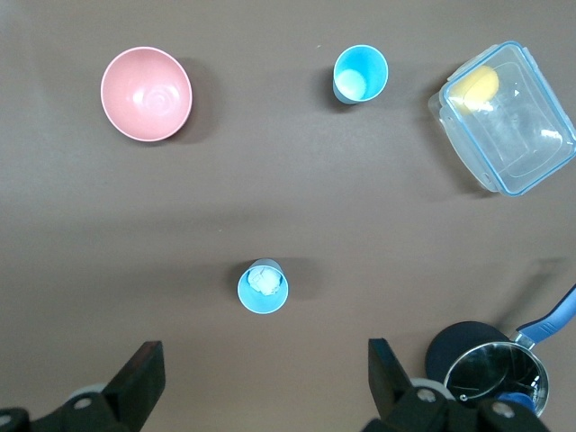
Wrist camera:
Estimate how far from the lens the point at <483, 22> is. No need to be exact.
~55 cm
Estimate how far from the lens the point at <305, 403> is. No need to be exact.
~64 cm
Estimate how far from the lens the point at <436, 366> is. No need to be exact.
~58 cm
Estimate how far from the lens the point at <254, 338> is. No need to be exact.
~62 cm
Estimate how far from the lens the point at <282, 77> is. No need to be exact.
~56 cm
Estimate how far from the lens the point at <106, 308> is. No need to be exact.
~61 cm
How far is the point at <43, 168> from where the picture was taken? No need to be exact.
~57 cm
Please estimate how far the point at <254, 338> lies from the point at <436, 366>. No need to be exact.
~32 cm
